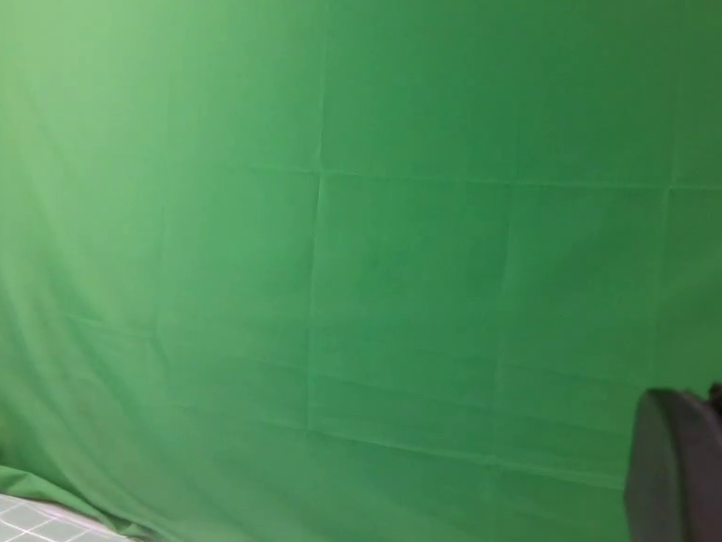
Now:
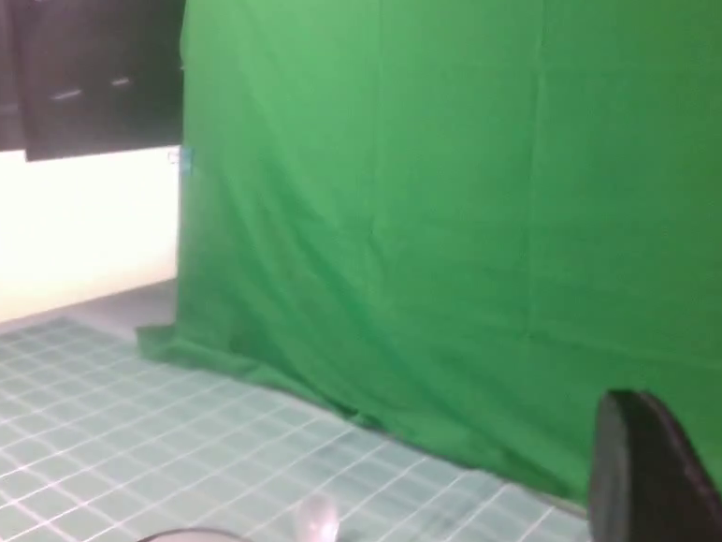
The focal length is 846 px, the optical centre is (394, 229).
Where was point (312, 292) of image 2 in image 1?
[88, 394]
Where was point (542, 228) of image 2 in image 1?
[322, 328]
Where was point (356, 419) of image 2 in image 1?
[129, 531]
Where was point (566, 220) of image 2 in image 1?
[344, 319]
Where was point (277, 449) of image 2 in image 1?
out of view
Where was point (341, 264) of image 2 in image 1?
[121, 364]
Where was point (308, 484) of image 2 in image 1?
out of view
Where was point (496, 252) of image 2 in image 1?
[277, 351]
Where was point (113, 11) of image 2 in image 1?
out of view
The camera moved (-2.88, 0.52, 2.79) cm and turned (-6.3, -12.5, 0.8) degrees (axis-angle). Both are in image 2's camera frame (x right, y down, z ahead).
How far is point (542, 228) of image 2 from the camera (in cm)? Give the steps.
In image 1: (322, 328)
Lens distortion: small
Without the rotation = (322, 328) rotated by (6.3, 12.5, -0.8) degrees = (508, 234)
Disparity in x = 508 - 542 = -34 px
Pixels from centre = 508 - 394 = 114 px
Depth = (focal length × move right - pixels from centre × move ahead) / disparity = (846 × (-2.88) - 114 × 2.79) / (-34) = (-2436.48 - 318.06) / (-34) = -2754.54 / (-34) = 81.0 cm
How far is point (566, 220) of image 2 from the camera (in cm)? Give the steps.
In image 1: (344, 319)
Lens distortion: small
Without the rotation = (344, 319) rotated by (6.3, 12.5, -0.8) degrees = (530, 225)
Disparity in x = 530 - 566 = -36 px
Pixels from centre = 530 - 394 = 136 px
Depth = (focal length × move right - pixels from centre × move ahead) / disparity = (846 × (-2.88) - 136 × 2.79) / (-36) = (-2436.48 - 379.44) / (-36) = -2815.92 / (-36) = 78.2 cm
